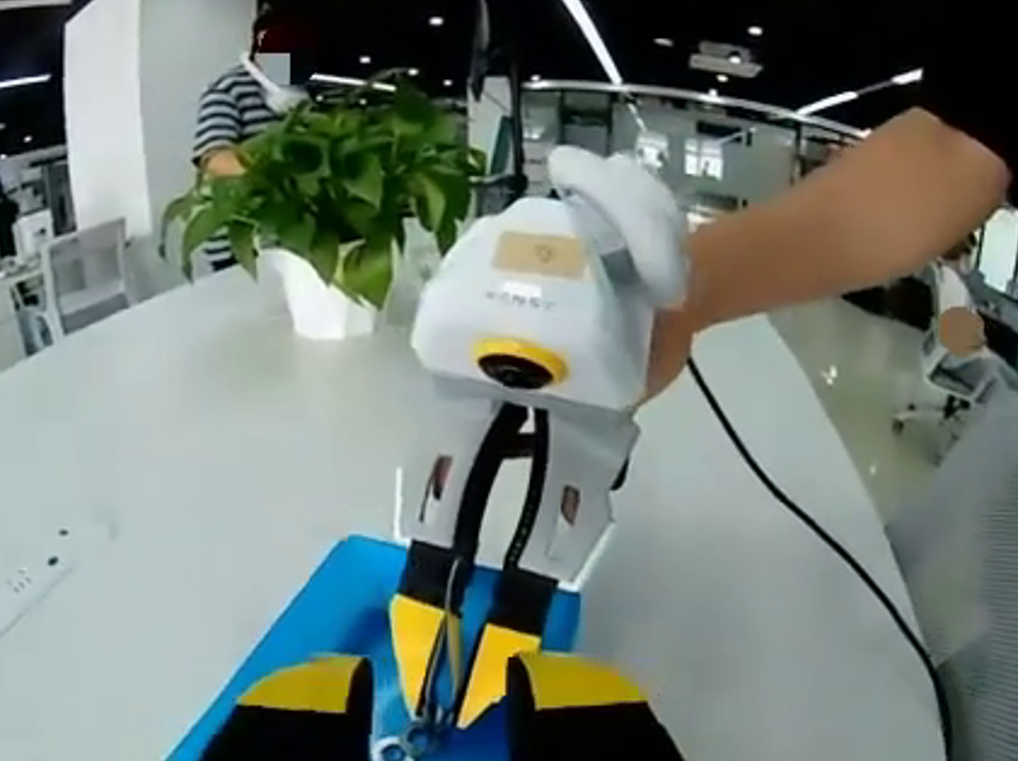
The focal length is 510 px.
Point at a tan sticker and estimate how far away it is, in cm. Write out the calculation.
Location: (535, 254)
Edge pixels: (497, 249), (584, 260)
Size in the image = sqrt((584 - 497)^2 + (260 - 249)^2) = 88 px
Real size ≈ 2.4 cm
Depth = focal length * real size / size in the image = 510 * 2.4 / 88 = 13.9 cm
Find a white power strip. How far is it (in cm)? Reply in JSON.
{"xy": [68, 544], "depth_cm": 30.9}
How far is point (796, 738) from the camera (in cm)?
17.1
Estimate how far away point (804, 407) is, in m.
0.47
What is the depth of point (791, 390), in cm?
50.0
